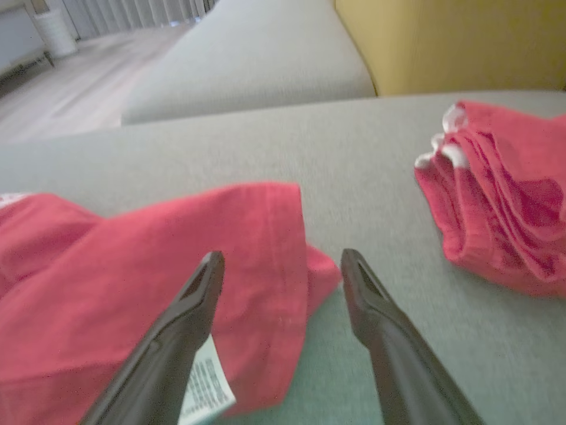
Is the spot at pixel (55, 143) less than 630 millimeters out from the lens?
A: Yes
B: No
Answer:
A
Please report the distance between the lens and the spot at pixel (23, 86).
A: 2260 millimeters
B: 3974 millimeters
C: 1285 millimeters
D: 6988 millimeters
Answer:
A
Farther one, the spot at pixel (262, 124) or the spot at pixel (263, 327)?
A: the spot at pixel (262, 124)
B: the spot at pixel (263, 327)
Answer:
A
Using depth, how far is the spot at pixel (263, 327) from the spot at pixel (275, 315)? Roughly is fine.
Answer:
8 millimeters.
Determine whether the spot at pixel (9, 218) or the spot at pixel (275, 315) is closer to the camera.
A: the spot at pixel (275, 315)
B: the spot at pixel (9, 218)
Answer:
A
Quick one: depth of the spot at pixel (297, 372)?
A: 164 millimeters
B: 98 millimeters
Answer:
A
The spot at pixel (9, 218) to the spot at pixel (297, 372), how far?
A: 212 millimeters
B: 300 millimeters
Answer:
B
